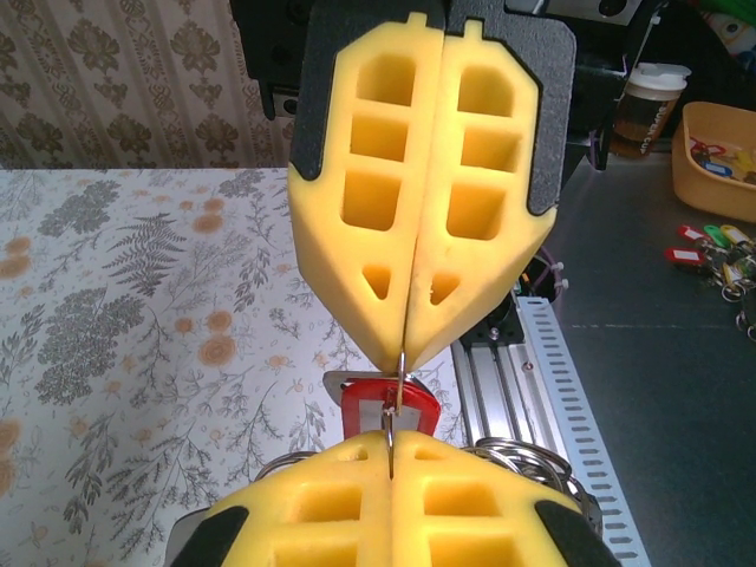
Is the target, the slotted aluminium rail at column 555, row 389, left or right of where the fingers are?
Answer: right
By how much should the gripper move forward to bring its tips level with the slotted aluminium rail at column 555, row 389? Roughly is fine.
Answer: 32 cm
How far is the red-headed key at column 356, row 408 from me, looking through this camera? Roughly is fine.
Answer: 10 cm
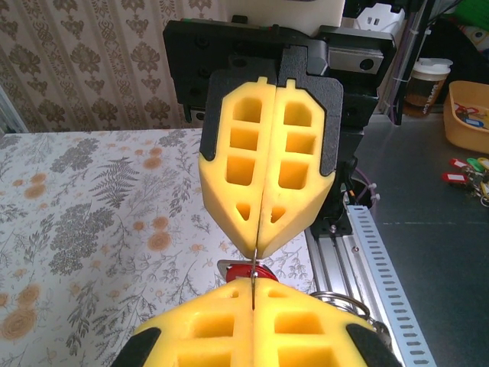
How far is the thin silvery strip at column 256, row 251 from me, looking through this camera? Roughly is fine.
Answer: 10 cm
